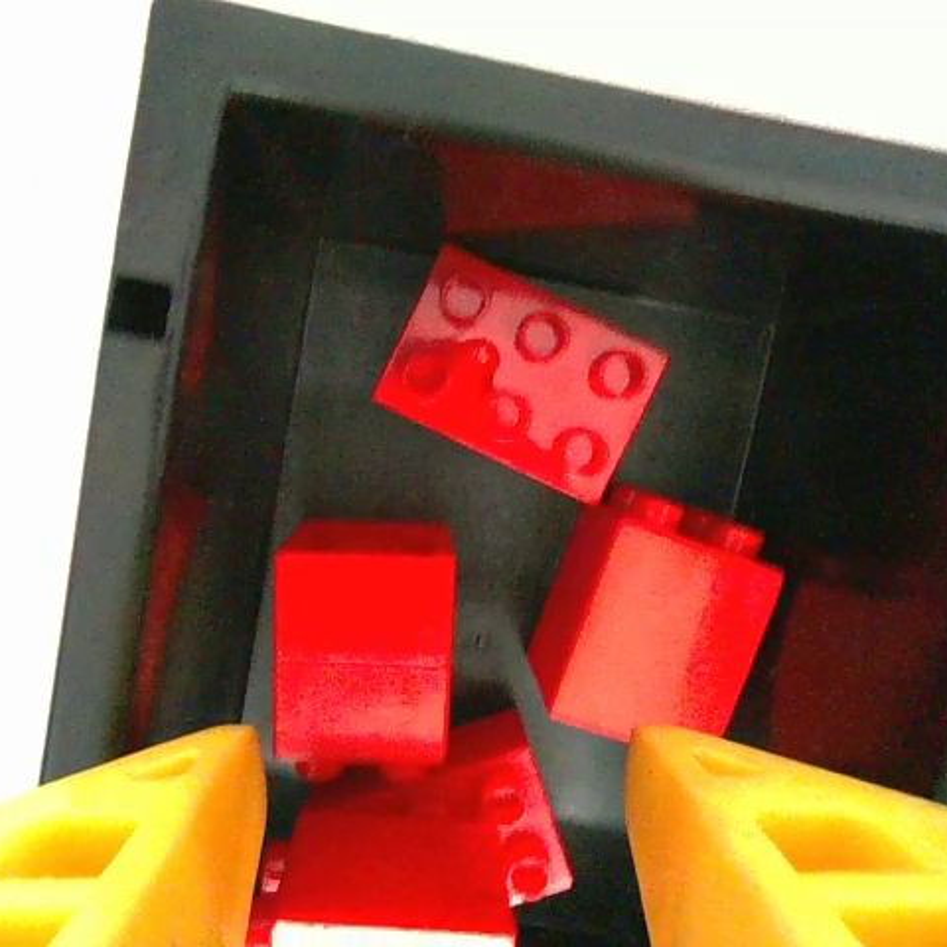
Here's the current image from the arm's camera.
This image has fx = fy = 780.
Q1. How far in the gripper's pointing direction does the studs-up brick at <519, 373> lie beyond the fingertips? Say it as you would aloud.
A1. Seven centimetres

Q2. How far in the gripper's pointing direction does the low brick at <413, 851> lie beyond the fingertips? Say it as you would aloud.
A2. Two centimetres

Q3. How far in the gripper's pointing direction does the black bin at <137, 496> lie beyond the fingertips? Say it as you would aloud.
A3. One centimetre

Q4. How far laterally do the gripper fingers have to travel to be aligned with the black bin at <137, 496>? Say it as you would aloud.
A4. Four centimetres to the left

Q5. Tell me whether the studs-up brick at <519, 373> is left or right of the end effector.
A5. Right

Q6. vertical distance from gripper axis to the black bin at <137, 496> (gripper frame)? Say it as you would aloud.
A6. Three centimetres up

